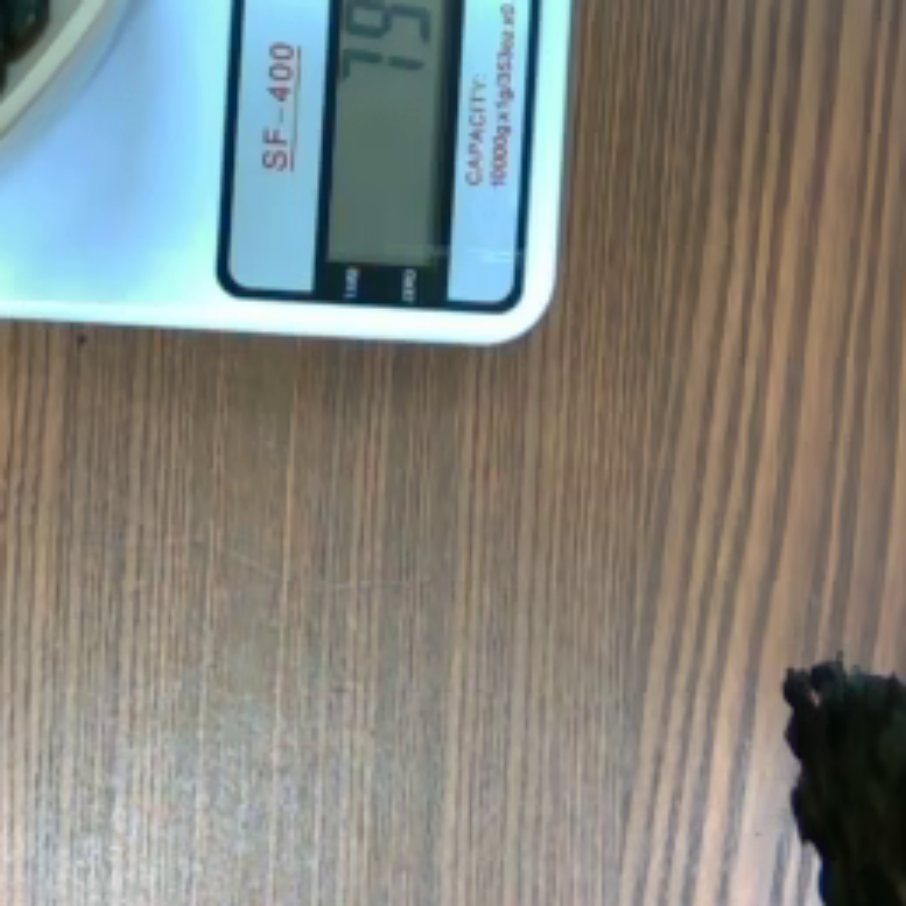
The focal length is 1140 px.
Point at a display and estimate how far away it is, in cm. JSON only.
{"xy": [383, 232], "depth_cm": 20.3}
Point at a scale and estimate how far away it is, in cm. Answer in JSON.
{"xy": [288, 180], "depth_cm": 20.0}
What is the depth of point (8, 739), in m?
0.222
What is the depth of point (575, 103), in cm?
22.0
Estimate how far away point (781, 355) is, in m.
0.224
